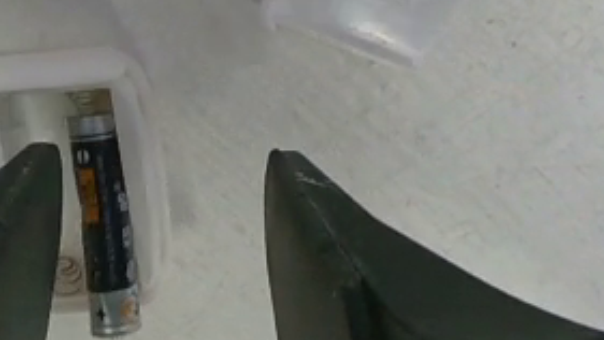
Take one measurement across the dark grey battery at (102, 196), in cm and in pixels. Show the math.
Actual span ≈ 4.6 cm
Edge pixels: (94, 114), (117, 334)
Apparent span = √((117 − 94)² + (334 − 114)²) = 221 px
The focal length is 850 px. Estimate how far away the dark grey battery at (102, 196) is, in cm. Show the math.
Distance from the camera = focal length × actual span / apparent span = 850 × 4.6 / 221 = 17.7 cm
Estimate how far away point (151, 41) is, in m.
0.16
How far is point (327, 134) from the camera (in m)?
0.17
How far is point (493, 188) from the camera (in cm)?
17.7
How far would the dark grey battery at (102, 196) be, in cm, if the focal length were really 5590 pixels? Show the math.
Distance from the camera = focal length × actual span / apparent span = 5590 × 4.6 / 221 = 116.4 cm
